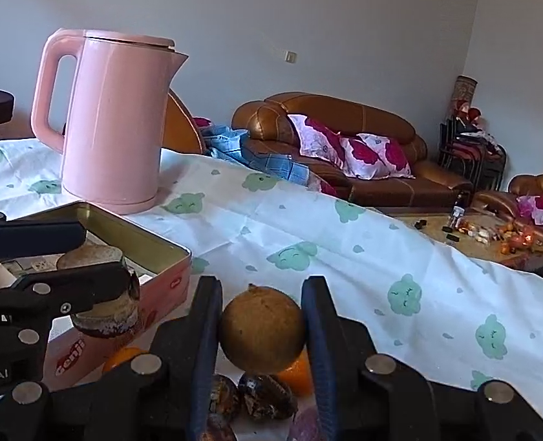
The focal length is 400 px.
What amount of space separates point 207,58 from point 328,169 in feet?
3.770

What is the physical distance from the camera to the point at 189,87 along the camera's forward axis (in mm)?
2606

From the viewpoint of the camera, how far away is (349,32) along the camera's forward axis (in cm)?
310.9

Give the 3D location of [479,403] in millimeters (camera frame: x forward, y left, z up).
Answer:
(65, -41, -37)

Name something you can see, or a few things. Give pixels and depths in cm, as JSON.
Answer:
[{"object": "round brown fruit", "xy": [262, 335], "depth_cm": 10.1}]

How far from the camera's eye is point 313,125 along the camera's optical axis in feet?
8.608

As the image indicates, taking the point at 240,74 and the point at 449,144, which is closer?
the point at 240,74

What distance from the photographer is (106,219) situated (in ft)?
1.268

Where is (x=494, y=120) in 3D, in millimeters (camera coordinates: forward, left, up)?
(3886, -2533, 1073)

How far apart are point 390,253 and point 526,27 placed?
4.557 metres

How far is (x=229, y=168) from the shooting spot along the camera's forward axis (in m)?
0.588

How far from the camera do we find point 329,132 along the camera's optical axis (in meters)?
2.715

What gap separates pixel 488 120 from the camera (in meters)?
3.946

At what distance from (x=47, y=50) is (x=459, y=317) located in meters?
0.613

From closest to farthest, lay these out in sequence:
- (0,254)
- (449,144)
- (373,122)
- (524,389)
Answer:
(0,254)
(524,389)
(373,122)
(449,144)

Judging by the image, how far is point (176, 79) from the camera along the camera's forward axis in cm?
252.7

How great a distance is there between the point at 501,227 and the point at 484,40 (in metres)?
3.164

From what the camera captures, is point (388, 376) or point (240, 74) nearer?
point (388, 376)
